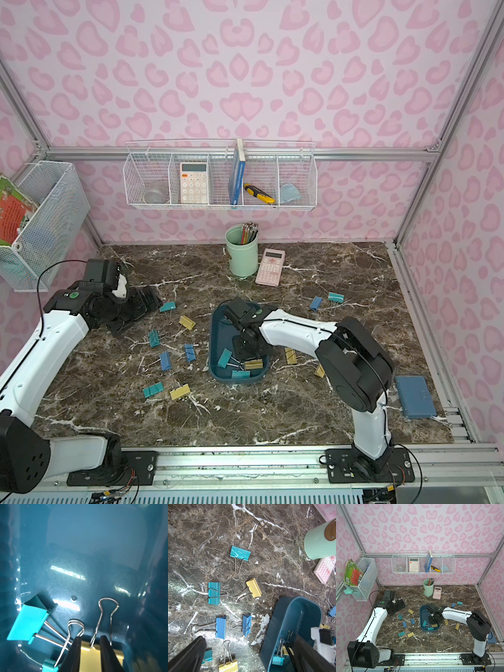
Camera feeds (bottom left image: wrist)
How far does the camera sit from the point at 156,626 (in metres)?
0.074

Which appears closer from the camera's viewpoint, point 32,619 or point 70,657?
point 70,657

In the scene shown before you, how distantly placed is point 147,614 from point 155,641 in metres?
0.021

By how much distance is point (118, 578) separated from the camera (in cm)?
8.8

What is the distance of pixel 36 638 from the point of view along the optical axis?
12.5 centimetres

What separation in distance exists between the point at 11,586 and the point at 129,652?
0.142m

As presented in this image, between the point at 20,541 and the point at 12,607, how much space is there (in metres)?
0.069

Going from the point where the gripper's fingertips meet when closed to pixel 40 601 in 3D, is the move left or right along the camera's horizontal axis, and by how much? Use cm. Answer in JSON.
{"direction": "left", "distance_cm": 5.3}

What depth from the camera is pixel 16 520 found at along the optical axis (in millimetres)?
89

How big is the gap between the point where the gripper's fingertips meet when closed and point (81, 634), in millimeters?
17

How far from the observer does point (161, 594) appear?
0.244 feet

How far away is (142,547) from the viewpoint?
3.06 inches

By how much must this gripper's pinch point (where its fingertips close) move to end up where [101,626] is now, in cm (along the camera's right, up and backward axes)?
(1.4, 1.1, -0.9)

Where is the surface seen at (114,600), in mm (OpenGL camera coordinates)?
(30, -12, -93)

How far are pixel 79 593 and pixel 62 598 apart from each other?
0.020 metres

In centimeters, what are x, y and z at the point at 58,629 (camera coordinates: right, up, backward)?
(-3.1, -4.7, -11.6)

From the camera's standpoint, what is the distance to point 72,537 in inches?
3.44

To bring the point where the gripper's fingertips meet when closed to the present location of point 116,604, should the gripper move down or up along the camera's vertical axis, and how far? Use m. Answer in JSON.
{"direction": "up", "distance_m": 0.036}

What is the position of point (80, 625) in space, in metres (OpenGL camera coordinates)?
(-0.003, -0.039, -0.105)

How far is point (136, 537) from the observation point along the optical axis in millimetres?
77

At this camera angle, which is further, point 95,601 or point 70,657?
point 95,601

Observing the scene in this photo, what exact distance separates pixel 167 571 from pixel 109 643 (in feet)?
0.239

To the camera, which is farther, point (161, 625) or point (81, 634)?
point (81, 634)

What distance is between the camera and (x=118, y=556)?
8.3 centimetres

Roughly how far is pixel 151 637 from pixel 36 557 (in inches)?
4.99
